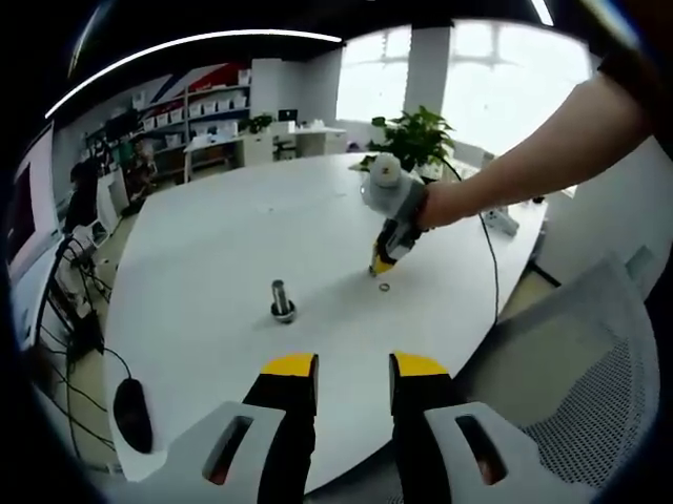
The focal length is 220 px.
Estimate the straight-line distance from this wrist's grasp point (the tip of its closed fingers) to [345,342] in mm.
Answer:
182

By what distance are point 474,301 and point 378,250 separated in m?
0.212

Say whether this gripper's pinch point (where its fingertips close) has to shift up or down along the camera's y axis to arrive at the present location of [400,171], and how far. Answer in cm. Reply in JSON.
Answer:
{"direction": "up", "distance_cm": 15.3}

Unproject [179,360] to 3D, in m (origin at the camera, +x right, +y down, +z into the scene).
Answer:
(-0.243, 0.149, 0.223)

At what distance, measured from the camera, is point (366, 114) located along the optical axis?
341.1 cm

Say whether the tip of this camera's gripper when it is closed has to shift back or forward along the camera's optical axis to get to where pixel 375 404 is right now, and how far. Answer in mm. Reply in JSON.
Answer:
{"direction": "forward", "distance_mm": 97}

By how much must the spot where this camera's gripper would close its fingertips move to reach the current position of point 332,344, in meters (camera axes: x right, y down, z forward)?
(-0.020, 0.071, 0.165)

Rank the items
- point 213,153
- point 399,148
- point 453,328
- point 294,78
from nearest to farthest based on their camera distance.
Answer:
point 453,328 → point 399,148 → point 213,153 → point 294,78

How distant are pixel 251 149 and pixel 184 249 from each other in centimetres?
264.7

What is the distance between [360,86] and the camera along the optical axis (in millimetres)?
3244

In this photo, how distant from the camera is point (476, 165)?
7.314ft

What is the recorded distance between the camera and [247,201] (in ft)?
2.149

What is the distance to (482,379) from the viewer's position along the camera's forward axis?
831mm

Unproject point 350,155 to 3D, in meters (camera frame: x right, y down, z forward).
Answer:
(0.010, -0.632, 1.305)

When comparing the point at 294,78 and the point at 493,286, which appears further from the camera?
the point at 294,78

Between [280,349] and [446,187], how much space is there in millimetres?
310

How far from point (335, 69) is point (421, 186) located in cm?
496.8

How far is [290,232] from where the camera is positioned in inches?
20.14

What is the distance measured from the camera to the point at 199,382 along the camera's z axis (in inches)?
8.17

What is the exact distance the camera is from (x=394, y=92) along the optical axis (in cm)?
280.2

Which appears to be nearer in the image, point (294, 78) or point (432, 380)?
point (432, 380)

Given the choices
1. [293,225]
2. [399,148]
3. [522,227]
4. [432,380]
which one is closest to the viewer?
[432,380]

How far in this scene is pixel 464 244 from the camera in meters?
0.542

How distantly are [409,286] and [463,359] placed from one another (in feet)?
0.550

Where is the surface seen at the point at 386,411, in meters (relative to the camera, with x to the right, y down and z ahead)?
(0.044, 0.183, 0.215)

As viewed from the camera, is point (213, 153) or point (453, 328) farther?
point (213, 153)

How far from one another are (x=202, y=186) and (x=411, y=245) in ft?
2.989
